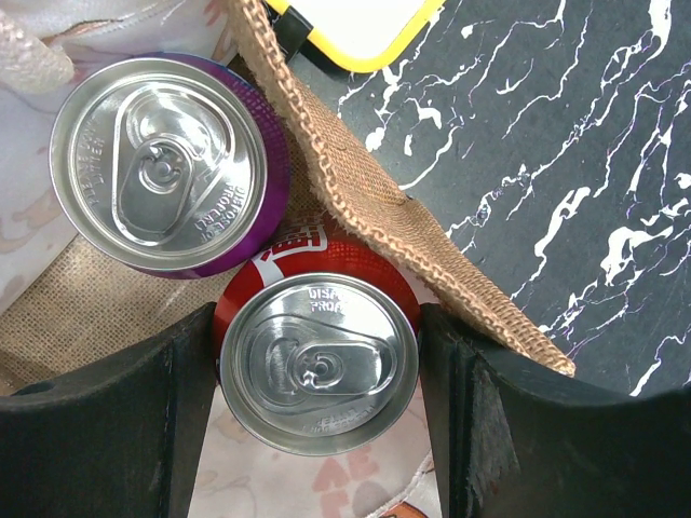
Guess how far the spot at (262,328) is from the lens. Answer in centimetres. Just the number.
Answer:
11.5
Quick check: how far is the purple can at (166,162) from the red can at (317,362) in centimetres? Just the number.
Answer:
6.5
Of the red can at (317,362) and the spot at (468,92), which is a longer way from the camera?
Answer:
spot at (468,92)
distance from camera to the spot at (537,318) in centimetres? Just the number.
Answer:
28.0
Range to the spot at (452,205) in centimetres? Just the number.
Answer:
25.0
